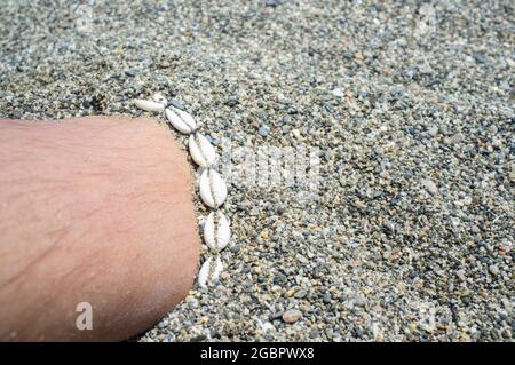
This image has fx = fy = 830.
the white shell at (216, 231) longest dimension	2 cm.
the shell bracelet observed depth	40 cm.
